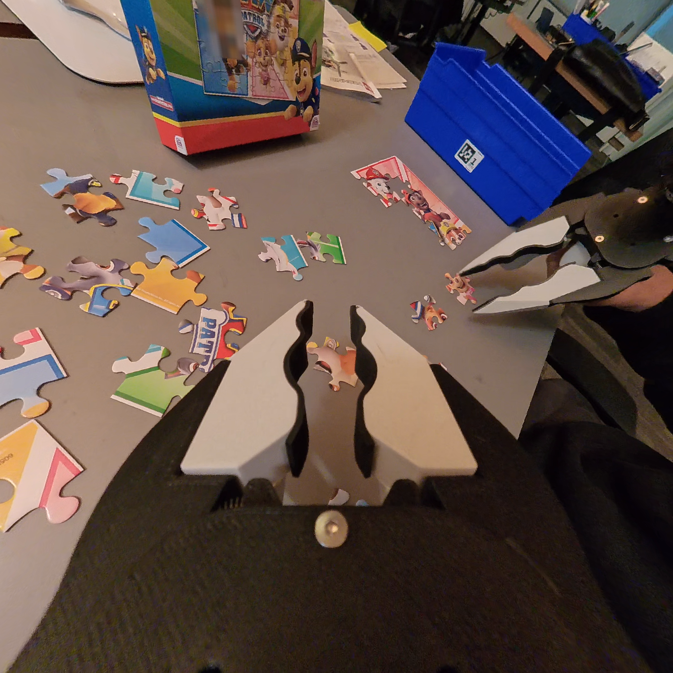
The range from the camera to pixel 571,471 is 27 centimeters.
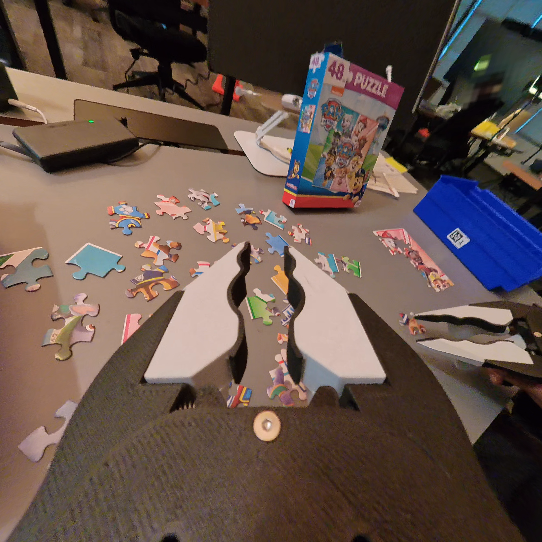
The range from the camera to pixel 465,135 is 214 centimeters.
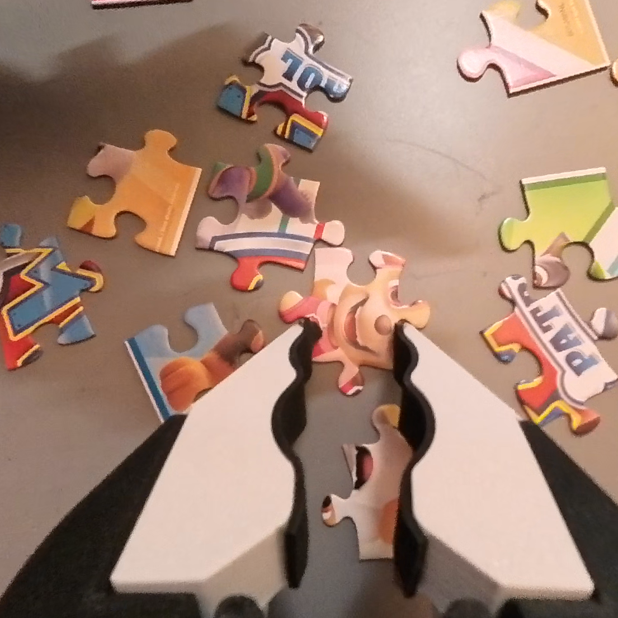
The range from the camera to pixel 578,551 is 6 centimeters.
